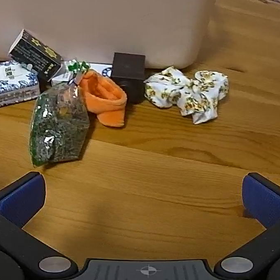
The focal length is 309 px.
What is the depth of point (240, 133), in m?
0.293
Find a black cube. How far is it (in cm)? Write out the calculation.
Pixel: (128, 72)
Opposite edges: (111, 77), (145, 79)
Size in pixels = √((145 - 111)² + (79 - 77)²) = 34 px
Actual size ≈ 3.2 cm
Distance = focal length × actual size / size in pixels = 309 × 3.2 / 34 = 29.1 cm
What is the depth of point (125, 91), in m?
0.289
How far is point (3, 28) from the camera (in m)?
0.285
